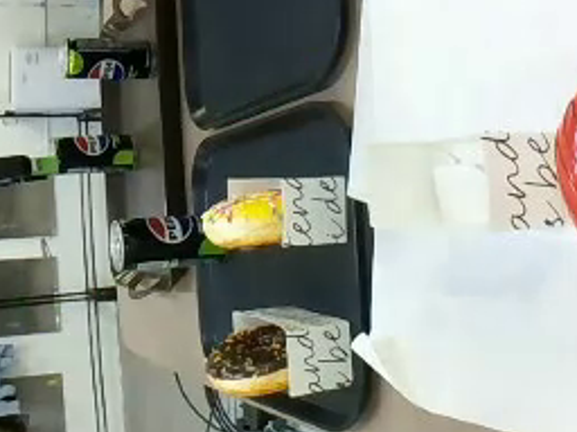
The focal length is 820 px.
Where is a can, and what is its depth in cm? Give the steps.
Position in the image: (95, 59)
Opposite edges: (64, 59), (154, 59)
Span in the image = 154 - 64 = 90 px
Real span ~ 11.5 cm
Depth = focal length * real span / span in the image = 820 * 11.5 / 90 = 104.8 cm
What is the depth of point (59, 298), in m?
4.75
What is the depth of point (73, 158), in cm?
108.0
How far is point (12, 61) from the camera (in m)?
4.49
